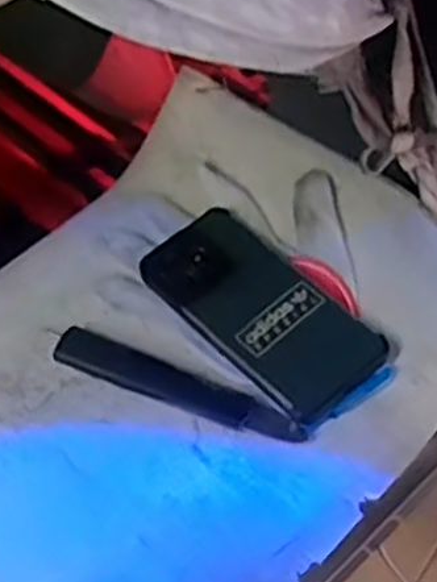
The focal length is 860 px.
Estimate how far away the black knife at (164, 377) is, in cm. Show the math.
Edges: (58, 339), (304, 440)
Actual size parallel to the image plane ≈ 16.7 cm
Apparent size = √((304 − 58)² + (440 − 339)²) = 266 px
Distance = focal length × actual size / apparent size = 860 × 16.7 / 266 = 54.0 cm
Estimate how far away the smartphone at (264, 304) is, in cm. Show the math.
Edges: (178, 231), (352, 393)
Actual size parallel to the image plane ≈ 15.5 cm
Apparent size = √((352 − 178)² + (393 − 231)²) = 238 px
Distance = focal length × actual size / apparent size = 860 × 15.5 / 238 = 56.0 cm
